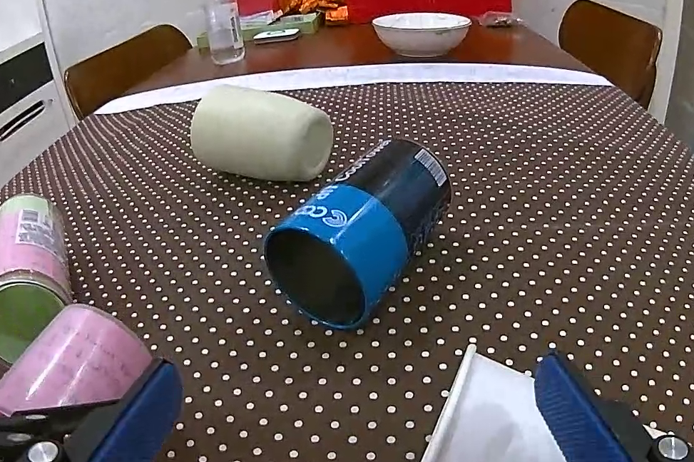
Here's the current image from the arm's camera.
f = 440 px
Operator: The white bowl at pixel (x=410, y=34) is the target. Does the blue-and-black cup need to go farther from the camera or closer to it to reach it? Answer with one word.
Robot: farther
Operator: Which vertical direction in the frame gets the blue-and-black cup over to the white bowl at pixel (x=410, y=34)?
Robot: up
Operator: Is the blue-and-black cup narrow enough to fit between gripper fingers opened all the way to 3 centimeters?
Robot: nope
